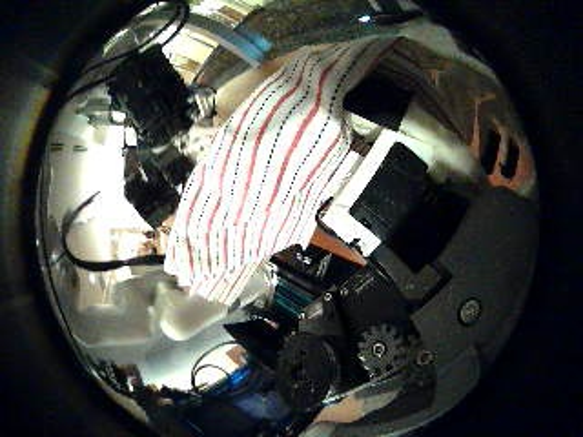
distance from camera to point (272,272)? 0.401 metres
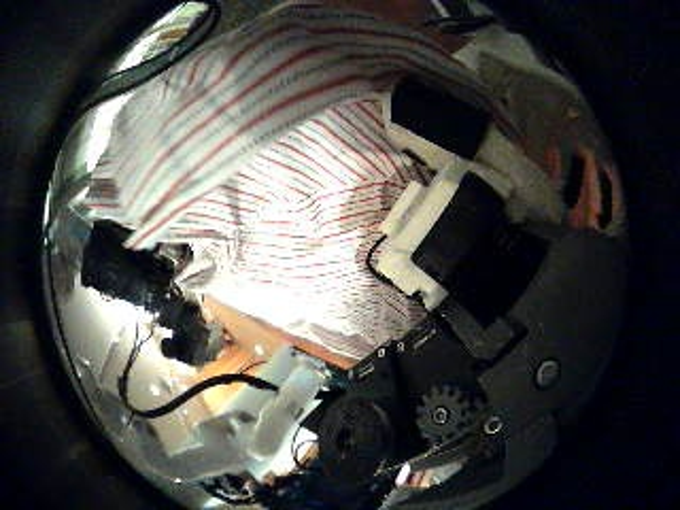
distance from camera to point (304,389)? 0.341 metres
